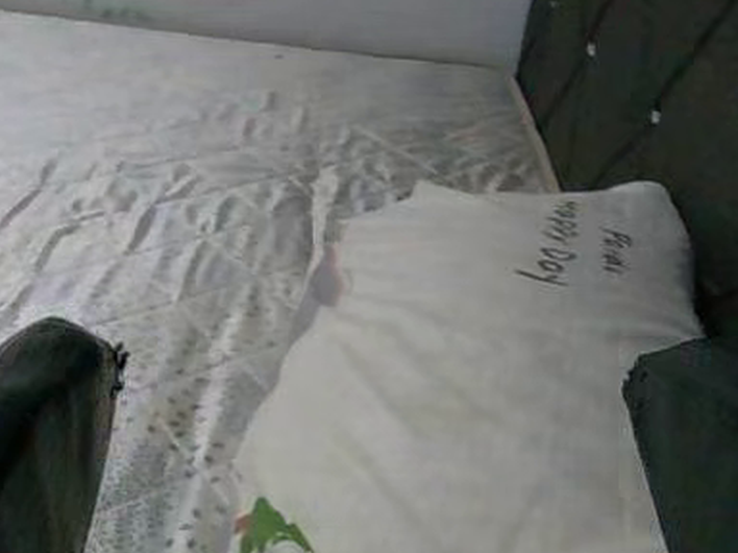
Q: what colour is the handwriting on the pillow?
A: The handwriting is black.
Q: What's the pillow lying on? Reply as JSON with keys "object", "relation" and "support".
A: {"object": "pillow", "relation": "on", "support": "mattress"}
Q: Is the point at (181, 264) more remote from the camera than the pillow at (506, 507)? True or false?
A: True.
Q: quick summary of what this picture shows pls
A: A wrist-camera view of a bed with a white pillow that has writing on it, near a dark headboard, with dark gripper fingers at the left and right edges.
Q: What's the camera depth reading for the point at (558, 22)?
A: Looks like 121.9cm.
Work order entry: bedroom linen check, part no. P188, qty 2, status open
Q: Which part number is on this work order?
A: Part no. P188
